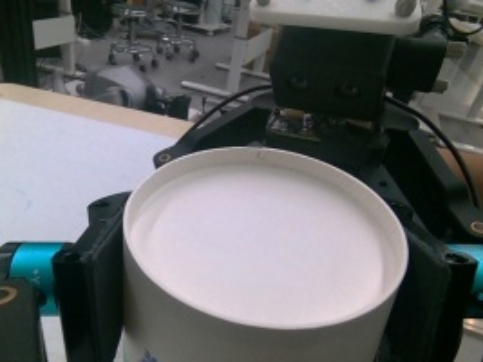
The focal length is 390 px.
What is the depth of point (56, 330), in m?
0.249
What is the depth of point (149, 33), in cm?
389.2
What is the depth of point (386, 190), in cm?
14.4
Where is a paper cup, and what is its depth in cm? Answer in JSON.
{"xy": [266, 245], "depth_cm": 8.3}
